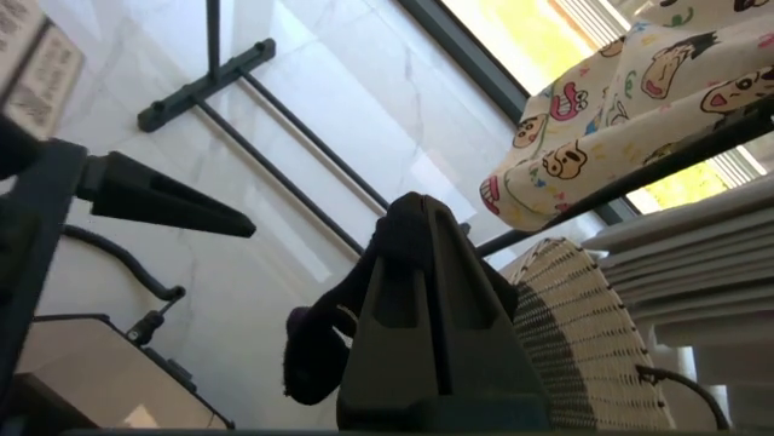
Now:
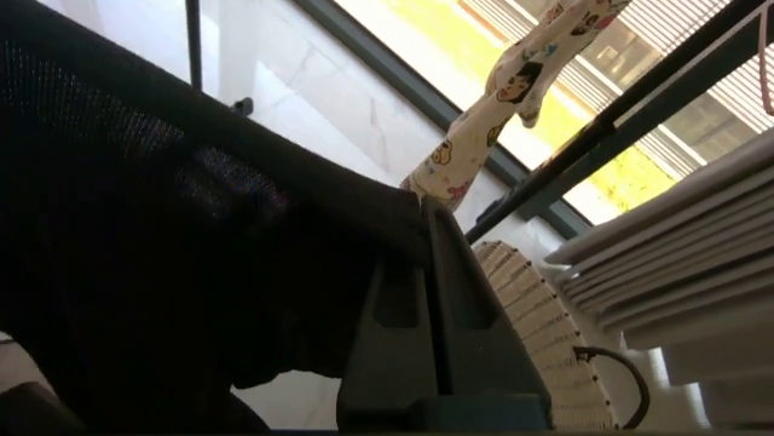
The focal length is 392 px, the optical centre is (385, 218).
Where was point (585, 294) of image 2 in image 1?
[621, 286]
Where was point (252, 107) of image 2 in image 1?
[274, 50]
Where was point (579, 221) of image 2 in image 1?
[622, 204]
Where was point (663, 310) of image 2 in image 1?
[705, 310]
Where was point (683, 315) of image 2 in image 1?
[727, 317]
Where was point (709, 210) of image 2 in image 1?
out of view
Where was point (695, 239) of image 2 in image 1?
[763, 239]
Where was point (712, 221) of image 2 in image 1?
out of view
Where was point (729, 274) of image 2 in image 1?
out of view
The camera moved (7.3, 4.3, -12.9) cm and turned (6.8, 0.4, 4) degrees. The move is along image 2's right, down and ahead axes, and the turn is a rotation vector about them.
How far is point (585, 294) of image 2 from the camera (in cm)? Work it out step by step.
Match in image 1: (621, 286)
Lens distortion: small
With the camera's turn undone = (621, 286) rotated by (-6.8, -0.4, -4) degrees = (629, 318)
Shift in x = 629 - 585 = 44 px
Pixels from centre = 629 - 385 = 244 px
Depth = (focal length * move right - pixels from centre * move ahead) / shift = (392 * 7.3 - 244 * (-12.9)) / 44 = (2861.6 - (-3147.6)) / 44 = 6009.2 / 44 = 136.6 cm
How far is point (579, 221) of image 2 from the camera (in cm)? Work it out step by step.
Match in image 1: (622, 204)
Lens distortion: small
With the camera's turn undone = (622, 204) rotated by (-6.8, -0.4, -4) degrees = (618, 234)
Shift in x = 618 - 579 = 39 px
Pixels from centre = 618 - 385 = 233 px
Depth = (focal length * move right - pixels from centre * move ahead) / shift = (392 * 7.3 - 233 * (-12.9)) / 39 = (2861.6 - (-3005.7)) / 39 = 5867.3 / 39 = 150.4 cm
